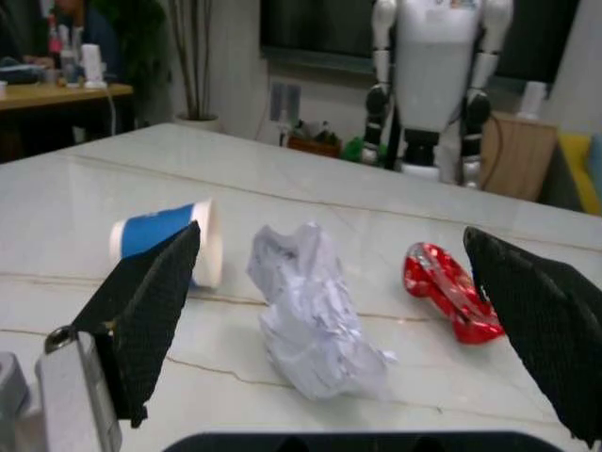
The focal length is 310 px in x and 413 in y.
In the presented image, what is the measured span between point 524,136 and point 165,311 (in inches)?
89.81

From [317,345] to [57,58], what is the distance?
2.158 meters

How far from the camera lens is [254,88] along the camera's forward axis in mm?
2641

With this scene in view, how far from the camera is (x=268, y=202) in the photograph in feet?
2.014

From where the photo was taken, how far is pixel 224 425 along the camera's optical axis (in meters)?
0.253

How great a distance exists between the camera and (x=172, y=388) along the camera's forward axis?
27.5 cm

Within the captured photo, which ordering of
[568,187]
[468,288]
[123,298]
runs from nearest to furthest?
1. [123,298]
2. [468,288]
3. [568,187]

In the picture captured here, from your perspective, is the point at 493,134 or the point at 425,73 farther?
the point at 493,134

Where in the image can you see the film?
(316, 315)

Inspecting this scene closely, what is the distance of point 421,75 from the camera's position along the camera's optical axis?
33.35 inches

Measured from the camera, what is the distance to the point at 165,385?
0.909 ft

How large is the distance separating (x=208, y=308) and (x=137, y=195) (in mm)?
326

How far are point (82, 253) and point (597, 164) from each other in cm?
235.4

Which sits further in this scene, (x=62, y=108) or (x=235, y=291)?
(x=62, y=108)

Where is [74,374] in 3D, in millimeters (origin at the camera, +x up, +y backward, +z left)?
(-22, -61, 46)

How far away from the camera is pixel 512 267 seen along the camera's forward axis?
9.2 cm

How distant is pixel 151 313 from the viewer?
83 millimetres

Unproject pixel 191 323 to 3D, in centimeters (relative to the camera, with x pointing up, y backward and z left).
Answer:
(-8.2, -34.2, 12.3)
